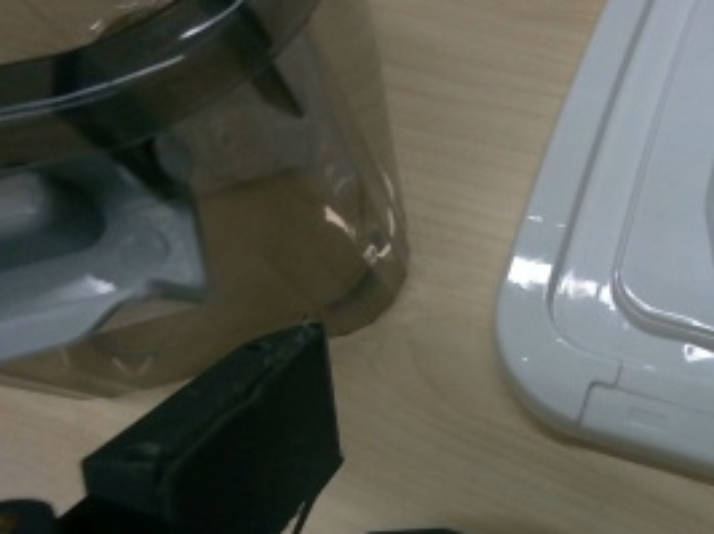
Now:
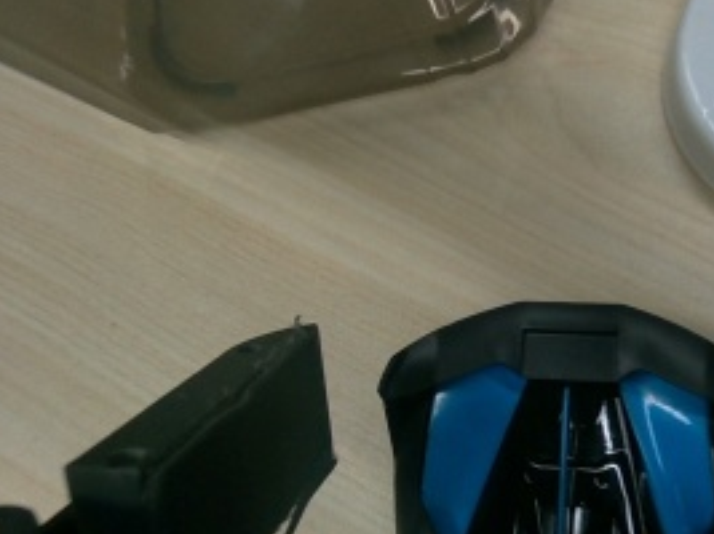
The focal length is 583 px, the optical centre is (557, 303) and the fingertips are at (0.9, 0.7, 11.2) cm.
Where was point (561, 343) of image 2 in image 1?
out of view
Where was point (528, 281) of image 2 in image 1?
[394, 499]
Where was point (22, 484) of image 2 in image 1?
out of view
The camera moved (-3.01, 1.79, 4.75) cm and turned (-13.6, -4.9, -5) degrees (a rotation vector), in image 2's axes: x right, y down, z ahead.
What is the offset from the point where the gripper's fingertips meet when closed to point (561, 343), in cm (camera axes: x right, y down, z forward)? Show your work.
Same point in image 1: out of view, so can't triangulate
Estimated depth ≈ 10.3 cm
Right of the camera = (x − centre x) × depth ÷ focal length = (561 − 557) × 10.3 ÷ 583 = 0.1 cm
Down from the camera = (y − centre y) × depth ÷ focal length = (343 − 303) × 10.3 ÷ 583 = 0.7 cm
From the fingertips = (right, down, depth) − fingertips = (0.1, 0.7, 10.3) − (0.9, 0.7, 11.2) = (-0.8, 0.0, -0.9) cm
Would closing now pinch that exact spot? yes
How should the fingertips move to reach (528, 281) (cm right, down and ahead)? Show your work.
Same point in image 1: (394, 499)
Lens distortion: small
Without the rotation = (394, 499) rotated by (13.6, 4.9, 5) degrees = (443, 340)
Disparity in x = 443 − 528 = -85 px
Pixels from centre = 443 − 557 = -114 px
Depth = (focal length × move right − pixels from centre × move ahead) ÷ disparity = (583 × (-3.01) − (-114) × 4.75) ÷ (-85) = (-1754.83 − (-541.5)) ÷ (-85) = -1213.33 ÷ (-85) = 14.3 cm
Right of the camera = (x − centre x) × depth ÷ focal length = (528 − 557) × 14.3 ÷ 583 = -0.7 cm
Down from the camera = (y − centre y) × depth ÷ focal length = (281 − 303) × 14.3 ÷ 583 = -0.5 cm
From the fingertips = (right, down, depth) − fingertips = (-0.7, -0.5, 14.3) − (0.9, 0.7, 11.2) = (-1.6, -1.2, 3.1) cm
Would closing now pinch that exact spot? no
